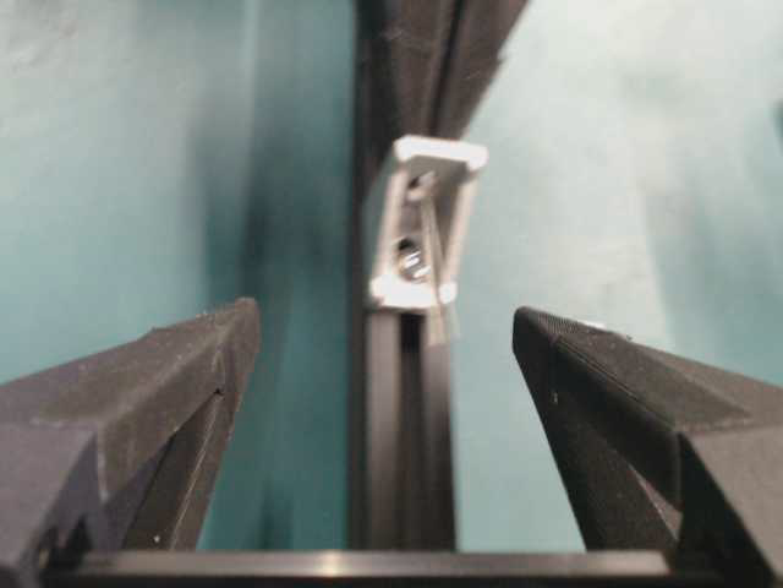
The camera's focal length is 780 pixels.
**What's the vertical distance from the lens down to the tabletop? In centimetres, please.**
approx. 19.1cm

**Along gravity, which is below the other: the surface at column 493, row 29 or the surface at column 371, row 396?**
the surface at column 371, row 396

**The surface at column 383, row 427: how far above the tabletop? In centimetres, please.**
approx. 3.4cm

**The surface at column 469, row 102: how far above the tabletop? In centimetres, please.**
approx. 6.5cm

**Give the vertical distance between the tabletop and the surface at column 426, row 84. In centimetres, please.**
approx. 6.7cm

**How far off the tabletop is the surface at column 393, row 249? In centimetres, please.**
approx. 4.1cm

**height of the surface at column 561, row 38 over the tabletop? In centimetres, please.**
approx. 0.0cm

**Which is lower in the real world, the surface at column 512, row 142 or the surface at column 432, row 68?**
the surface at column 512, row 142

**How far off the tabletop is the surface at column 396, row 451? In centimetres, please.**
approx. 3.4cm

